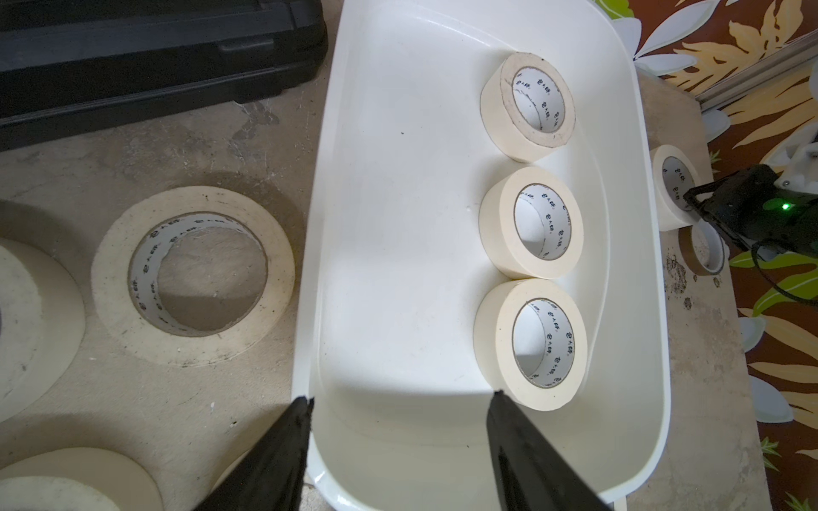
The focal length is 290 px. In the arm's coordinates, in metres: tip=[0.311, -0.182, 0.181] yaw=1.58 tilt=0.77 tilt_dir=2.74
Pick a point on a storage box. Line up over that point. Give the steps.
Storage box: at (398, 220)
Where the gripper would land: (337, 358)
Gap right in the picture ≈ 0.054 m
Gap up in the picture ≈ 0.121 m
Picture right, in the arm's axes = (cos(yaw), sin(yaw)) = (cos(1.58), sin(1.58)) = (-0.009, 1.000)
Picture up, in the arm's axes = (-sin(yaw), cos(yaw)) = (-1.000, -0.009)
Move = gap right × picture right + gap up × picture up = 0.054 × (-0.009, 1.000) + 0.121 × (-1.000, -0.009) = (-0.121, 0.053) m
New position = tip + move = (0.311, -0.182) + (-0.121, 0.053) = (0.190, -0.129) m
Length of the move = √((-0.121)² + 0.053²) = 0.132 m
Lined up to begin with (within 0.02 m)? 0.132 ≥ 0.02, so no
